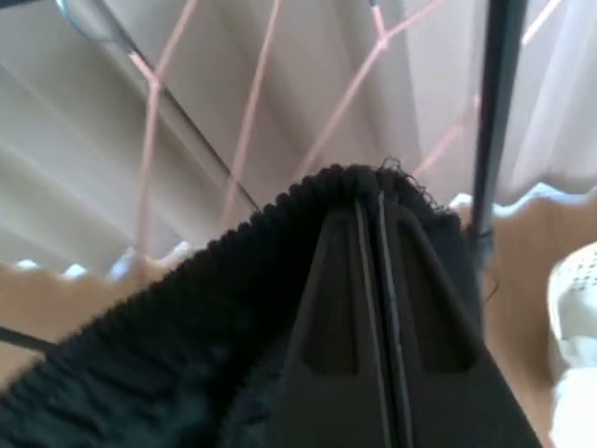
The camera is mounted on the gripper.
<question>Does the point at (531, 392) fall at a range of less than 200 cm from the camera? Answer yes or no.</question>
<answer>yes</answer>
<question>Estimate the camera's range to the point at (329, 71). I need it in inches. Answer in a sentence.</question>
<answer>The depth of the point at (329, 71) is 35 in.</answer>
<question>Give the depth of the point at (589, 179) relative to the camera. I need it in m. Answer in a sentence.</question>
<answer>The estimated depth of the point at (589, 179) from the camera is 1.27 m.</answer>
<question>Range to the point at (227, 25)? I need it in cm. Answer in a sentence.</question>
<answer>The z-distance from the camera to the point at (227, 25) is 77 cm.</answer>
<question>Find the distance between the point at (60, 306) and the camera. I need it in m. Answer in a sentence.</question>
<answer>Relative to the camera, the point at (60, 306) sits at a depth of 1.66 m.</answer>
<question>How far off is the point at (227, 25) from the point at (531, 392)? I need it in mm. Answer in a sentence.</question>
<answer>The segment joining the point at (531, 392) and the point at (227, 25) has a length of 1038 mm.</answer>
